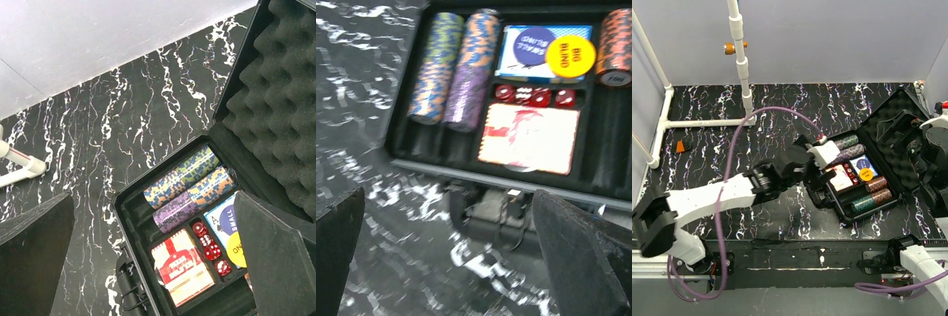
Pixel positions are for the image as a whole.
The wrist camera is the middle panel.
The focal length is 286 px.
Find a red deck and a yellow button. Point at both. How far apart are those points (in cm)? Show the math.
Red deck: at (530, 139), depth ≈ 28.8 cm
Yellow button: at (571, 56), depth ≈ 29.7 cm
Difference in the image plane ≈ 9.9 cm
Depth difference = 29.7 − 28.8 = 0.9 cm
Distance = √(difference in the image plane² + depth difference²) = √(9.9² + 0.9²) = 9.9 cm
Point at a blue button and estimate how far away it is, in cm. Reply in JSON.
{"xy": [530, 41], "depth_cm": 31.9}
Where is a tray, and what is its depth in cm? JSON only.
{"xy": [401, 125], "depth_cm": 33.7}
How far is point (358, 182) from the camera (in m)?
0.380
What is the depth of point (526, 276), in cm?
29.1
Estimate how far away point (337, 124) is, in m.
0.415
